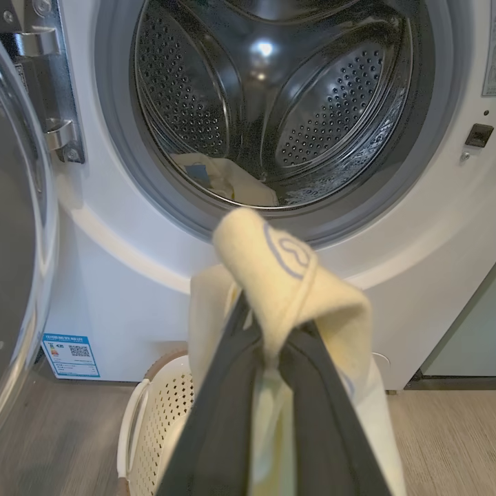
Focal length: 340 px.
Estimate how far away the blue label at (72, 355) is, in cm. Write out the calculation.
True size ≈ 6.9 cm
Edge pixels: (46, 355), (93, 356)
Size in pixels = √((93 - 46)² + (356 - 355)²) = 47 px
Depth = focal length × true size / size in pixels = 340 × 6.9 / 47 = 49.9 cm
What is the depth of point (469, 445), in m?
0.577
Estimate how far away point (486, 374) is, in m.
0.594
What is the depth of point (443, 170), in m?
0.362
